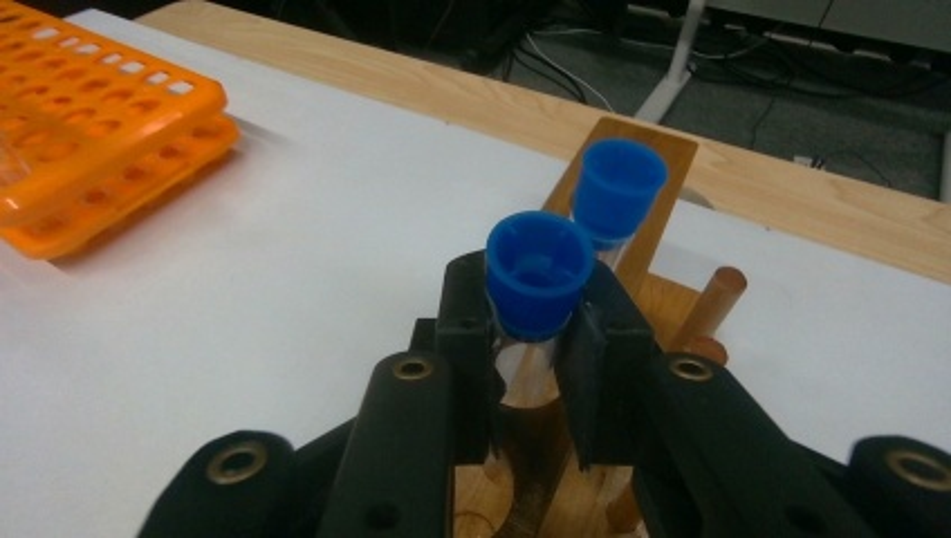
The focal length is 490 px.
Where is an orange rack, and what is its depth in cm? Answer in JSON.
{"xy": [113, 122], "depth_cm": 24.7}
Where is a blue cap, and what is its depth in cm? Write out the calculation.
Position in the image: (539, 252)
Edge pixels: (540, 211), (540, 339)
Size in the image = 339 - 211 = 128 px
Physical size: about 2.3 cm
Depth = focal length * physical size / size in the image = 490 * 2.3 / 128 = 8.8 cm
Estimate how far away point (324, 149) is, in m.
0.308
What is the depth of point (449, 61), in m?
1.508
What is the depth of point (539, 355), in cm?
9.3
